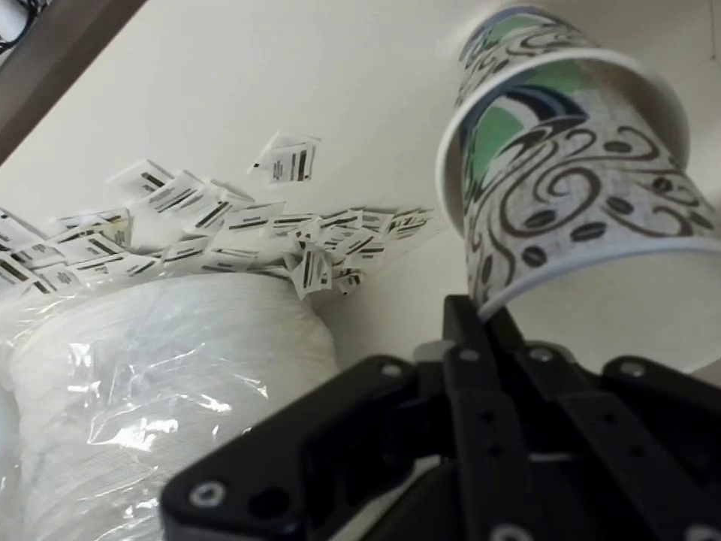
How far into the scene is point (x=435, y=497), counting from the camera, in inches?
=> 3.4 in.
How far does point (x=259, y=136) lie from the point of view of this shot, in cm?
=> 29.1 cm.
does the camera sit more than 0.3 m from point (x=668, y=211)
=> No.
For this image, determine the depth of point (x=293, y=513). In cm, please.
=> 8.6 cm.
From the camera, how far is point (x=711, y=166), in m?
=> 0.369 m.
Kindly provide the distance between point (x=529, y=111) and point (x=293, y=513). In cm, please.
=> 14.1 cm.
